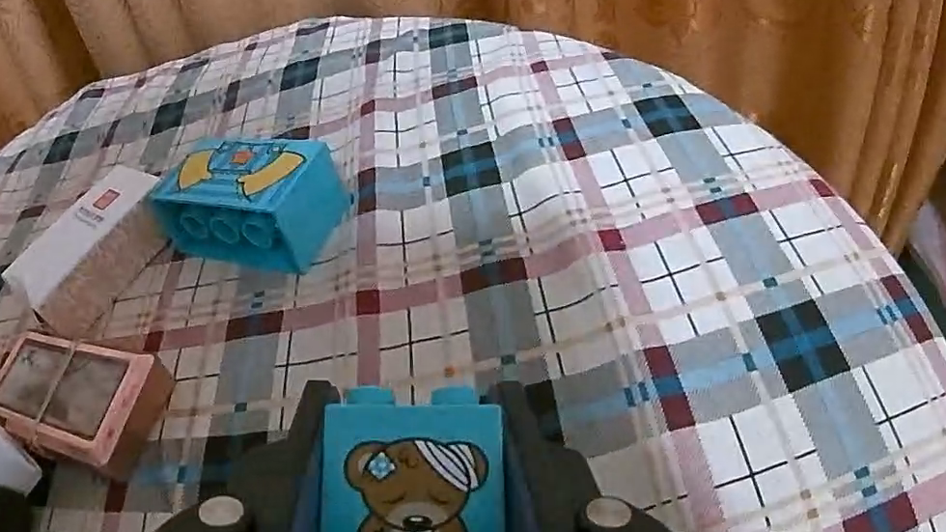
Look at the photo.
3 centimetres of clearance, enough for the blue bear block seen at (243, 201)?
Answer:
No.
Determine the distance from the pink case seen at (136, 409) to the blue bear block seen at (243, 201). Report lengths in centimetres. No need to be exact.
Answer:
8 centimetres.
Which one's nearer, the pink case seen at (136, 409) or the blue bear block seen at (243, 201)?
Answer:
The pink case.
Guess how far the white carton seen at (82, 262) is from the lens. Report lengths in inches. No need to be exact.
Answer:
8 inches.
